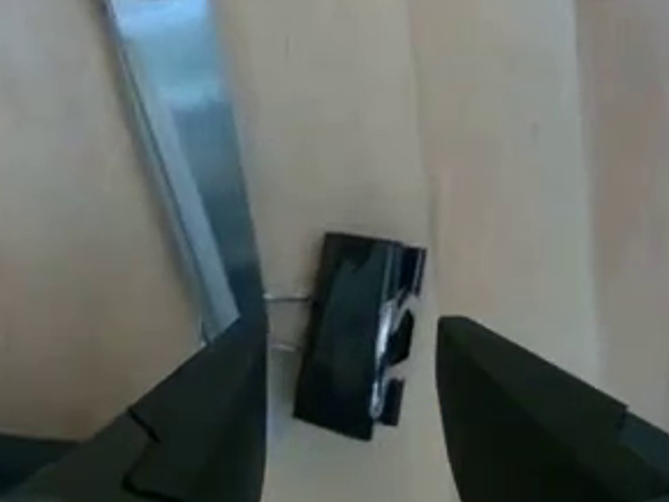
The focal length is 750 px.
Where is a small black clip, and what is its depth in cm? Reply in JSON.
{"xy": [362, 334], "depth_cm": 12.5}
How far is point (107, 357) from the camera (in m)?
0.113
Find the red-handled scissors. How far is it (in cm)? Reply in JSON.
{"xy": [167, 75], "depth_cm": 11.3}
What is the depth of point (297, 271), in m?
0.129
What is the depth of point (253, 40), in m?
0.123
